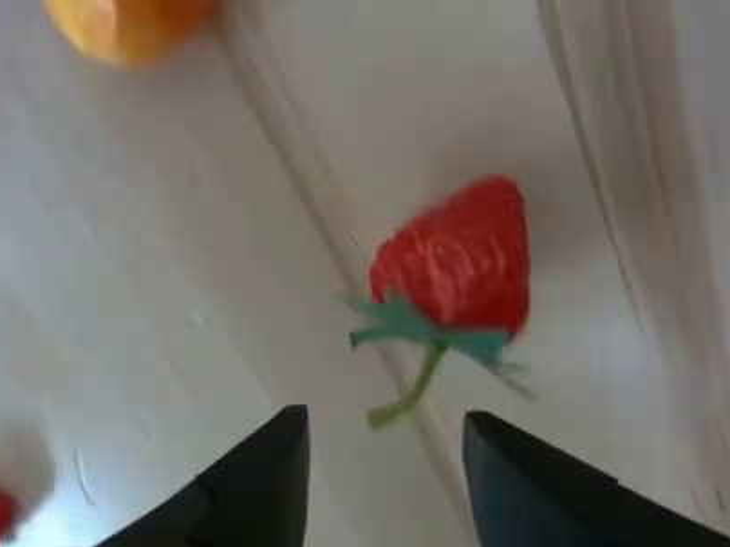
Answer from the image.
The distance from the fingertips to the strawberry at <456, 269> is 3.2 cm.
